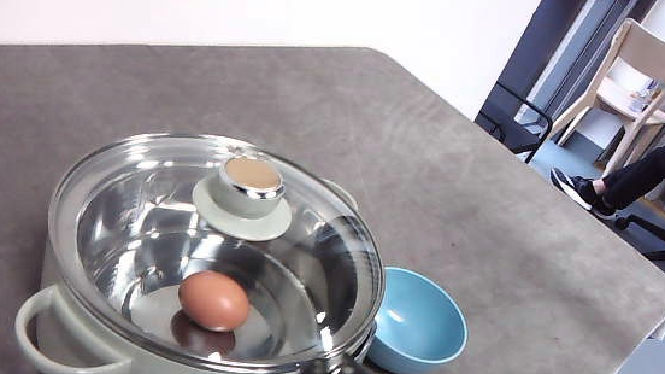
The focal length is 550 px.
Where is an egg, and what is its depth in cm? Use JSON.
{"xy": [212, 298], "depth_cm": 41.3}
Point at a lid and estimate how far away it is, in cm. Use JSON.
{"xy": [148, 211], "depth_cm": 45.0}
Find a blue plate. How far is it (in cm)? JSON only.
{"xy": [422, 334], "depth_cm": 55.8}
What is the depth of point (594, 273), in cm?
81.3
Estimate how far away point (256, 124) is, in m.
0.80
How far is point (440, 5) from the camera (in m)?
1.26
